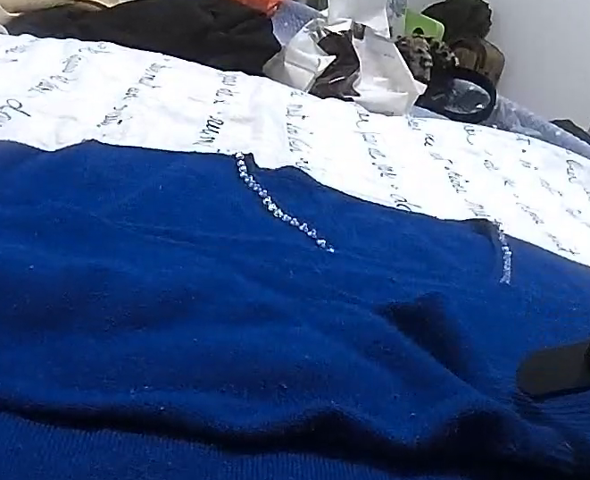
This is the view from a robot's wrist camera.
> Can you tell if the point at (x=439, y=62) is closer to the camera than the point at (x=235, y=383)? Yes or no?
No
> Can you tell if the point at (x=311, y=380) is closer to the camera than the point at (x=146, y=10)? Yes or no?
Yes
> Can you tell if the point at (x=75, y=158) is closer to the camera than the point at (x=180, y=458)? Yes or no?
No
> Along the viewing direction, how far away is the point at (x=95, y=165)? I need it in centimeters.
About 33.1 cm
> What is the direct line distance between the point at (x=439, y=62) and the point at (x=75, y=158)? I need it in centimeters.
About 81.9 cm
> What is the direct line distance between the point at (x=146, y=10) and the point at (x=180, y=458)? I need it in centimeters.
About 64.5 cm
